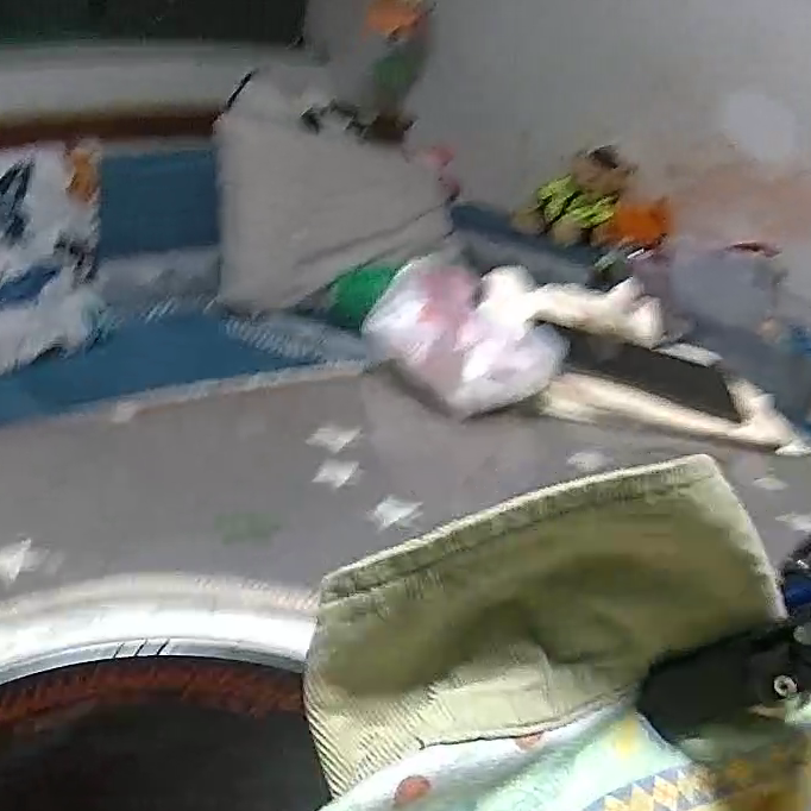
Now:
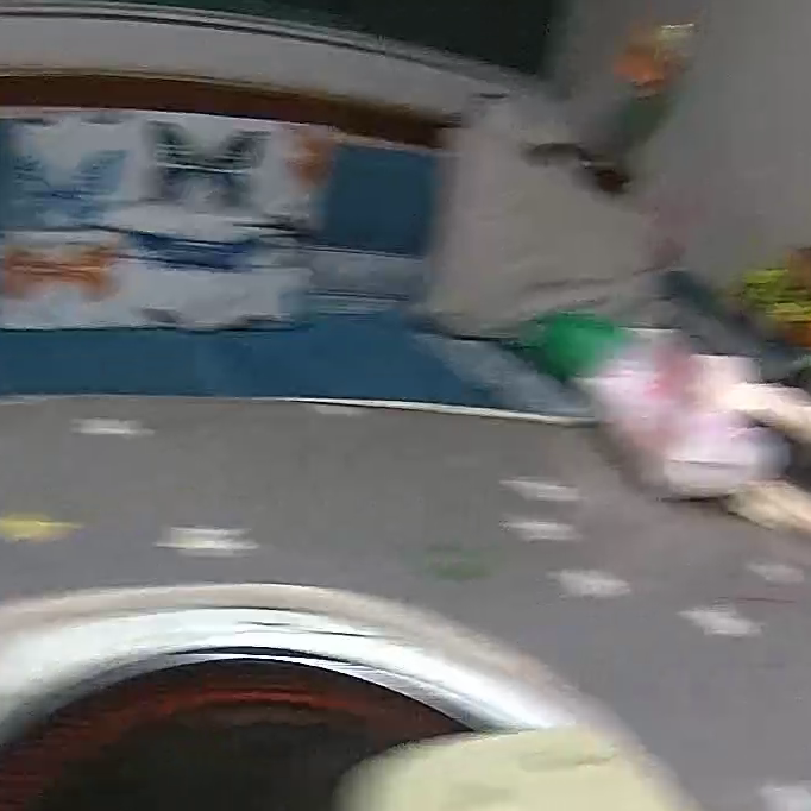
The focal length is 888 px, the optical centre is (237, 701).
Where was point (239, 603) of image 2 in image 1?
[54, 609]
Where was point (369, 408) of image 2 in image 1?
[159, 401]
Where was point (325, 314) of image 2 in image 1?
[126, 325]
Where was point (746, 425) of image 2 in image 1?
[529, 328]
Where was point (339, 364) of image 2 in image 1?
[149, 371]
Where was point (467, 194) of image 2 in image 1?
[243, 177]
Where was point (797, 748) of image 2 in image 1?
hidden
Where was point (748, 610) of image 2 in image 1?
hidden
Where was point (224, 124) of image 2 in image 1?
out of view
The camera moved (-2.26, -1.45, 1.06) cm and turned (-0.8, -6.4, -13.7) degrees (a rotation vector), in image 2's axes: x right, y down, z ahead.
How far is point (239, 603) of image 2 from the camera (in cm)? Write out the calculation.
In image 1: (54, 609)
Lens distortion: small
Corrected for the turn = (54, 609) rotated by (0.8, 6.4, 13.7) degrees = (182, 570)
Disparity in x = 182 - 239 = -57 px
Pixels from centre = 182 - 237 = -55 px
Depth = (focal length × move right - pixels from centre × move ahead) / disparity = (888 × (-2.26) - (-55) × 1.06) / (-57) = (-2006.88 - (-58.3)) / (-57) = -1948.58 / (-57) = 34.2 cm
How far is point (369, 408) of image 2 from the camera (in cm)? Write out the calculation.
In image 1: (159, 401)
Lens distortion: too large to triangulate
Depth by eye ≈ 50.0 cm
